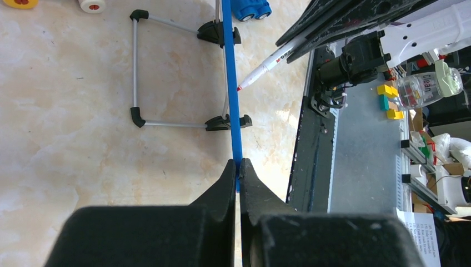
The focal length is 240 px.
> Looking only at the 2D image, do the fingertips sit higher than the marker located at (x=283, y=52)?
No
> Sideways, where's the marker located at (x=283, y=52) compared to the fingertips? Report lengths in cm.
Right by 3.7 cm
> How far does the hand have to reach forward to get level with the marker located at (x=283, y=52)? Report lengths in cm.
Approximately 10.2 cm
